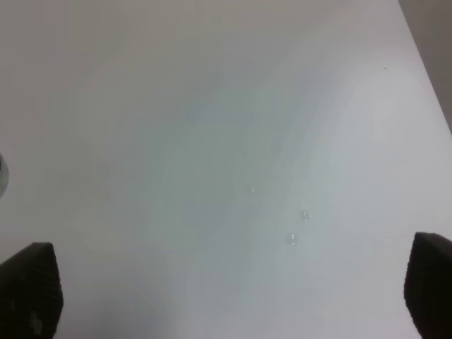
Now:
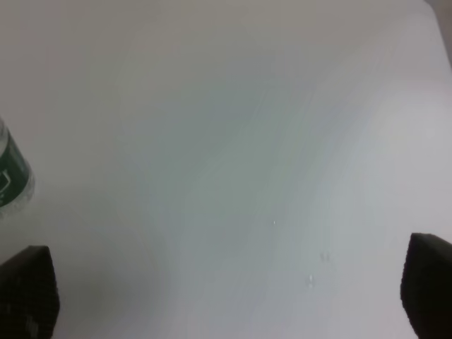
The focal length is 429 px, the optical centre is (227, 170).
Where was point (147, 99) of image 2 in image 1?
[113, 89]
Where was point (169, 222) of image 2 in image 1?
[143, 201]
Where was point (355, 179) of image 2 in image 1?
[323, 146]
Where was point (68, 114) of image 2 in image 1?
[35, 108]
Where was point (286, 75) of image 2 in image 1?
[248, 57]
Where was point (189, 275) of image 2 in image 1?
[167, 248]
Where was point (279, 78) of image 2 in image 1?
[242, 61]
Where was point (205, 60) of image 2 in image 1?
[168, 49]
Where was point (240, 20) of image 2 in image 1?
[200, 12]
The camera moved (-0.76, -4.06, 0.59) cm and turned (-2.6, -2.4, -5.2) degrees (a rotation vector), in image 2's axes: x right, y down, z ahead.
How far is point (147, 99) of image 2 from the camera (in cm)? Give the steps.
In image 1: (113, 89)
Lens distortion: small
Corrected for the turn = (113, 89) rotated by (2.6, 2.4, 5.2) degrees = (140, 60)
Parallax in y = 60 - 99 = -39 px
Pixels from centre = 60 - 170 = -110 px
Depth = (focal length * move down - pixels from centre * move ahead) / parallax = (429 * (-4.06) - (-110) * 0.59) / (-39) = (-1741.74 - (-64.9)) / (-39) = -1676.84 / (-39) = 43.0 cm
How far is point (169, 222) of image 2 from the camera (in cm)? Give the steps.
In image 1: (143, 201)
Lens distortion: small
Corrected for the turn = (143, 201) rotated by (2.6, 2.4, 5.2) degrees = (160, 174)
Parallax in y = 174 - 222 = -48 px
Pixels from centre = 174 - 170 = 4 px
Depth = (focal length * move down - pixels from centre * move ahead) / parallax = (429 * (-4.06) - 4 * 0.59) / (-48) = (-1741.74 - 2.36) / (-48) = -1744.1 / (-48) = 36.3 cm
